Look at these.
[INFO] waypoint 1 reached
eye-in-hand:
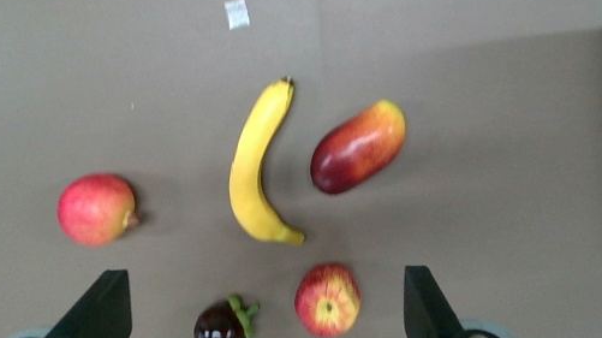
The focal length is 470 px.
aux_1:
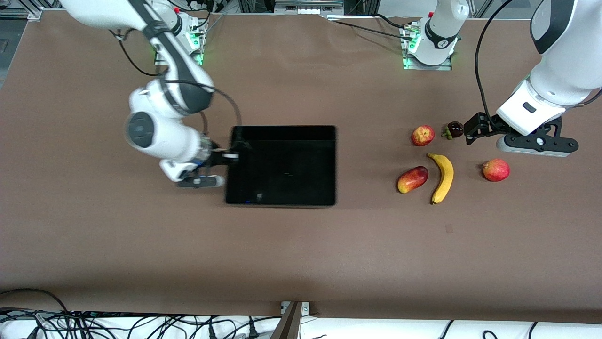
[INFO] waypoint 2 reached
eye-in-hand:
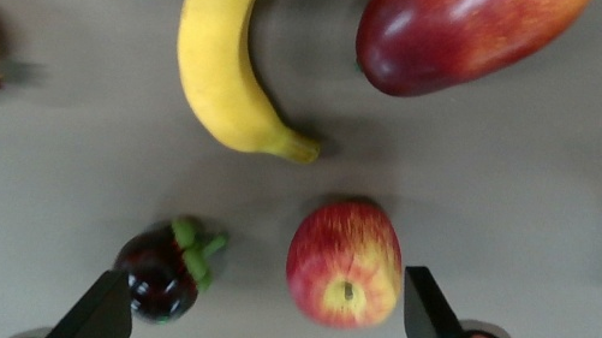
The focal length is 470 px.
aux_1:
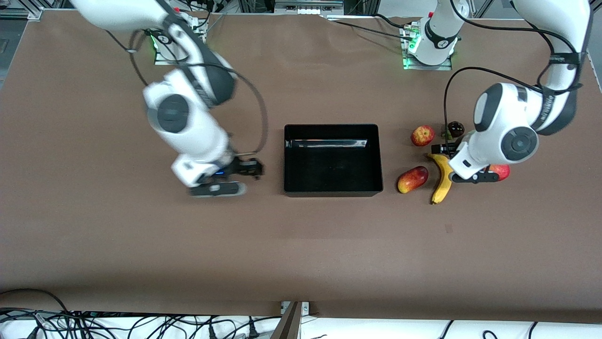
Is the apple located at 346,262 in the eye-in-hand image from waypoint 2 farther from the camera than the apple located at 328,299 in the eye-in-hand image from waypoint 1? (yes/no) No.
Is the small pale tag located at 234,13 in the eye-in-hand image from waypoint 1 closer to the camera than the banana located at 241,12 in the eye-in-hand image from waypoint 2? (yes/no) No.
